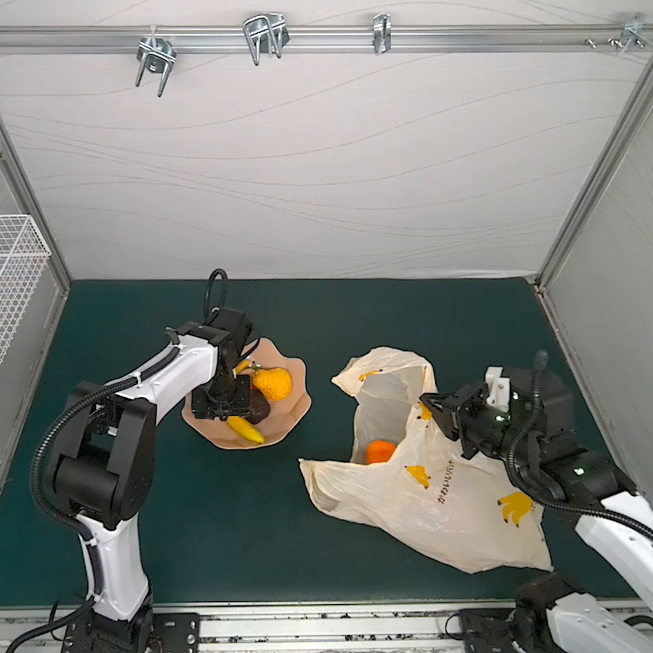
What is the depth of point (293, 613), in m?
0.79
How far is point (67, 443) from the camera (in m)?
0.52
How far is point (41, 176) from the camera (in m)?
1.05
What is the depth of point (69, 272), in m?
1.25
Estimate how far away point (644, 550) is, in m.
0.49
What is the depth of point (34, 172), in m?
1.04
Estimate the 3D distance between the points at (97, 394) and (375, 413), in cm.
60.3
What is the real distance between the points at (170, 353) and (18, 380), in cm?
62.5
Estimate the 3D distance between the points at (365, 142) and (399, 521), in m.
0.69
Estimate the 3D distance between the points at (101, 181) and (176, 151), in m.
0.18
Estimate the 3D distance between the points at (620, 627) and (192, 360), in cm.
59.3
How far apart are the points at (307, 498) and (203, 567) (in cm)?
19.6
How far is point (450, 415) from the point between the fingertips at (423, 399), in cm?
10.0
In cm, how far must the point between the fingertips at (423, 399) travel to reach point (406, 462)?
11.1
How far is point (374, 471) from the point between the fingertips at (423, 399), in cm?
14.7
